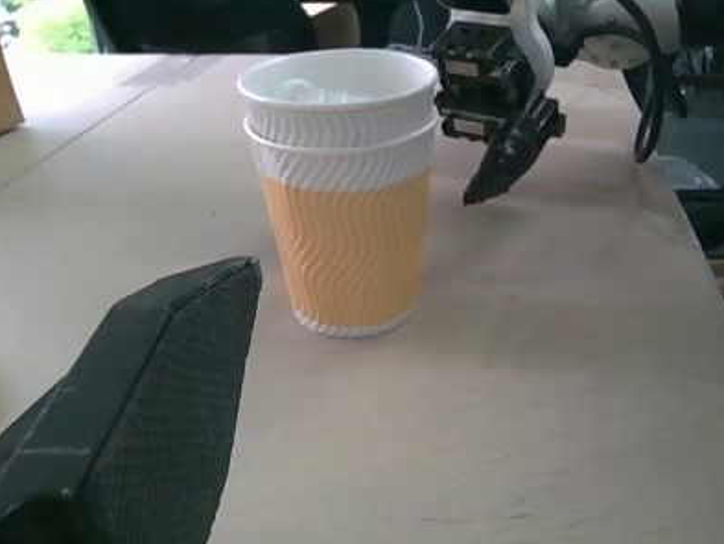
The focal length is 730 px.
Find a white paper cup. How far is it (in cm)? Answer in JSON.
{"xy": [360, 111], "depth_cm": 24.8}
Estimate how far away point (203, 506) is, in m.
0.078
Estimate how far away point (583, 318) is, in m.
0.296
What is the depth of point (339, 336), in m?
0.285
